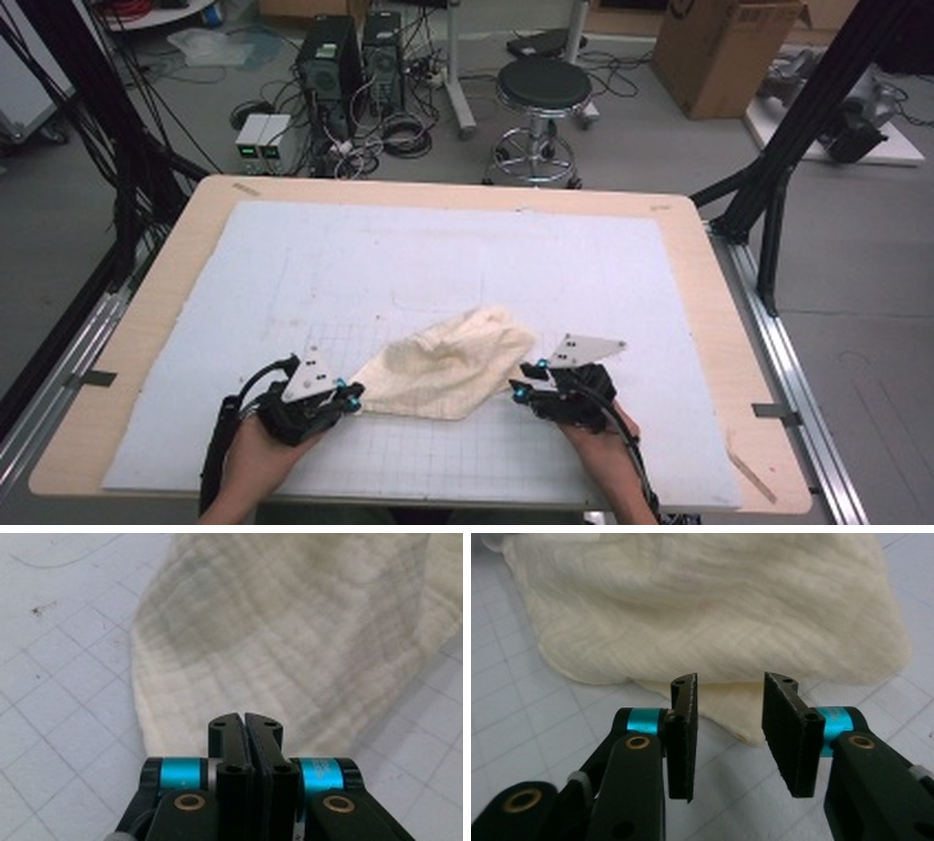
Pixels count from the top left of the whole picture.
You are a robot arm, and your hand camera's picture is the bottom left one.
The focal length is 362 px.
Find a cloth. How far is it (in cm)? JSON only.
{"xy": [304, 620], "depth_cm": 14.4}
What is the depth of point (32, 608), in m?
0.186
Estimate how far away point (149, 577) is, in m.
0.193
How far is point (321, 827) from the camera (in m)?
0.064
